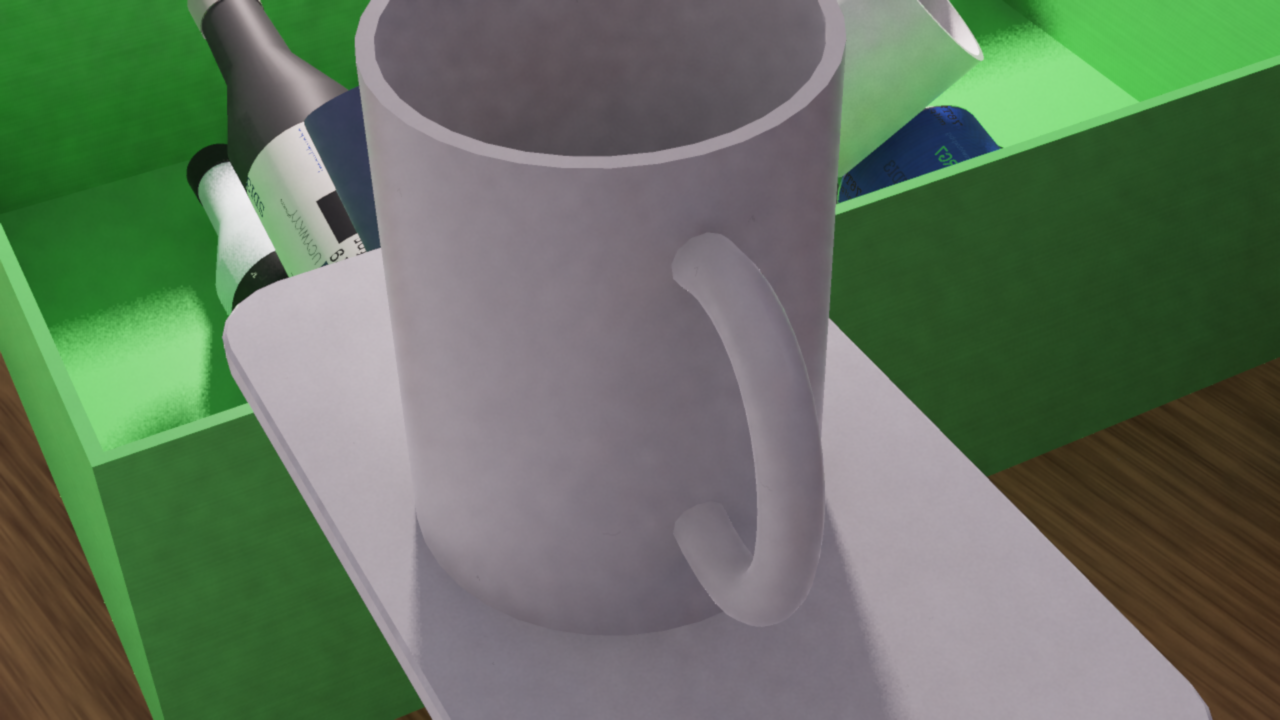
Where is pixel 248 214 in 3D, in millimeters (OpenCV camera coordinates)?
(-180, -67, 865)

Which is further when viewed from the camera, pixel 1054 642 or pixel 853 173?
pixel 853 173

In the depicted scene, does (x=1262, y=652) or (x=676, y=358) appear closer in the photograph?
(x=676, y=358)

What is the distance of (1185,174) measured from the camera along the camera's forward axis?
74.9cm

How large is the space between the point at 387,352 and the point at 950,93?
0.687 meters

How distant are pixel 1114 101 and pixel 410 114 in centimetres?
80.2

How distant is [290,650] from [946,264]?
0.280 metres

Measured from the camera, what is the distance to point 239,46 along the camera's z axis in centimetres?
81.2

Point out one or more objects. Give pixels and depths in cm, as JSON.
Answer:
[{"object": "mug", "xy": [600, 291], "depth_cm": 28.4}]

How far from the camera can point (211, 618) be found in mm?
636

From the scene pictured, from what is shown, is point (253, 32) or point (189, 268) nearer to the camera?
point (253, 32)

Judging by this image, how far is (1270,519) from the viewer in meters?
0.785

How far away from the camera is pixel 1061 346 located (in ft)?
2.549

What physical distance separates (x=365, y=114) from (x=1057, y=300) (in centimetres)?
50.8

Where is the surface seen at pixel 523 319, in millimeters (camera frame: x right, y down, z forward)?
(-18, -6, 290)

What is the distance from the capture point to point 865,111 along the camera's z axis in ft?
2.538

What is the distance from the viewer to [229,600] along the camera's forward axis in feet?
2.083

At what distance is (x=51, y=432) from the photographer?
714 millimetres
